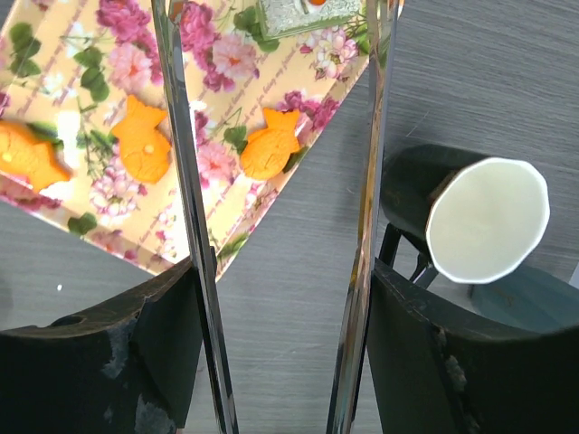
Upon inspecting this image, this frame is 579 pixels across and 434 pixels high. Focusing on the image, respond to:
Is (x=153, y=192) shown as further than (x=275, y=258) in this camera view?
No

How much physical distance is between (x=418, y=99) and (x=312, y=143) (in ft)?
0.34

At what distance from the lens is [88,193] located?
27.7 cm

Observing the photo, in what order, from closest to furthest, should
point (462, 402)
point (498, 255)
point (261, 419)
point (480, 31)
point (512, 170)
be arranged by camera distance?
point (462, 402), point (512, 170), point (498, 255), point (480, 31), point (261, 419)

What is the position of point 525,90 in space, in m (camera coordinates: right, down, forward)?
(0.208, -0.112, 0.311)

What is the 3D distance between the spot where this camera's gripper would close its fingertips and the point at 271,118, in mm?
153

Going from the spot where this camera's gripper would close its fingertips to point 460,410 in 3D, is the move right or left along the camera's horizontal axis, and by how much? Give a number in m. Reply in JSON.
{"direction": "right", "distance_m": 0.034}

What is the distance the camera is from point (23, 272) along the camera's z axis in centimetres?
29.2

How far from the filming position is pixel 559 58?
1.007 ft

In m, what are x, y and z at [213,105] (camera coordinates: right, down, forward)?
(-0.059, -0.085, 0.270)

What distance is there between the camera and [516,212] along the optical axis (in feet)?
0.75

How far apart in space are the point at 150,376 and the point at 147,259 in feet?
0.74

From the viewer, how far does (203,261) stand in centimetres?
13.2

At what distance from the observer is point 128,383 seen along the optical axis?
7.3 cm

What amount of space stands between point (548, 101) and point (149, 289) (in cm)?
37.3

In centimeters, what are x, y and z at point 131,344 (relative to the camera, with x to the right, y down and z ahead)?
(-3.4, 2.7, 7.4)

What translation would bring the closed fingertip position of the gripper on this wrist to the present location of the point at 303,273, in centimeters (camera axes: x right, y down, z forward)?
(1.5, 3.6, 18.5)

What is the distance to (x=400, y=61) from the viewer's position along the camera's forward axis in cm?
28.6

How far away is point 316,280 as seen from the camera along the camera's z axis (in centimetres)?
33.9

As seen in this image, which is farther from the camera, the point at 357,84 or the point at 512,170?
the point at 357,84

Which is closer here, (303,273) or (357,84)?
(357,84)

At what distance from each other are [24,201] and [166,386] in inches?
9.54

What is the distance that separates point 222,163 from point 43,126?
131 mm

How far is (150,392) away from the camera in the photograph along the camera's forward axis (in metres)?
0.09

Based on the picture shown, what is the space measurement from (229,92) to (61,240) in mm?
183

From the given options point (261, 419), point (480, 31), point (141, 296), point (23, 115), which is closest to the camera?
point (141, 296)

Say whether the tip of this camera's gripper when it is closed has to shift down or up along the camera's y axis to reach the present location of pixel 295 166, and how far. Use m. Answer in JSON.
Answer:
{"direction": "up", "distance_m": 0.058}
